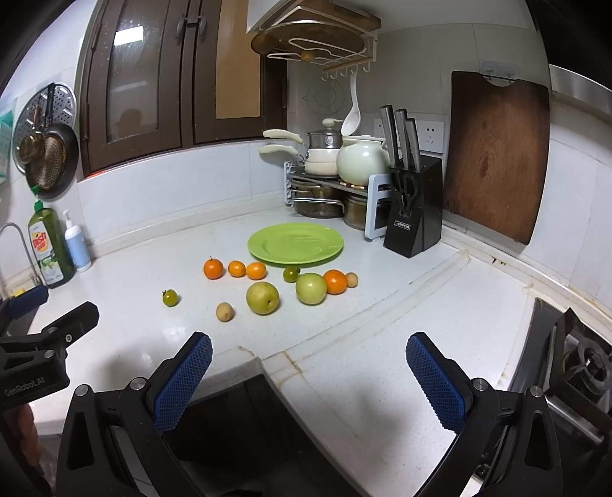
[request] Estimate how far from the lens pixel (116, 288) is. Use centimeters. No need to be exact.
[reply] Approx. 38 cm
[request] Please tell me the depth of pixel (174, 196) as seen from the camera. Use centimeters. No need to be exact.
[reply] Approx. 62 cm
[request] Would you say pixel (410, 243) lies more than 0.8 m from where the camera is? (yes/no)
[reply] No
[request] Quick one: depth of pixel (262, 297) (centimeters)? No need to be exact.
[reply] Approx. 33 cm
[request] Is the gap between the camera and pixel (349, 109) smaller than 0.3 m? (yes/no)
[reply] No
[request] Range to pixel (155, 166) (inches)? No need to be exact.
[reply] Approx. 21 in
